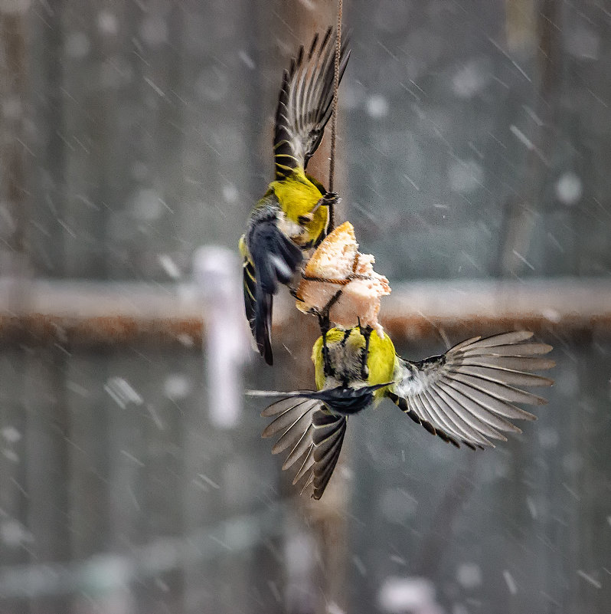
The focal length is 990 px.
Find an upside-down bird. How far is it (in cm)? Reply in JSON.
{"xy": [292, 187], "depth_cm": 57.8}
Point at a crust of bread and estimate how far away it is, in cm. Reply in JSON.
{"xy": [343, 270], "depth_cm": 52.5}
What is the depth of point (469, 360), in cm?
54.0
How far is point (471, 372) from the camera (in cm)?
54.1
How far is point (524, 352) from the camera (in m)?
0.52
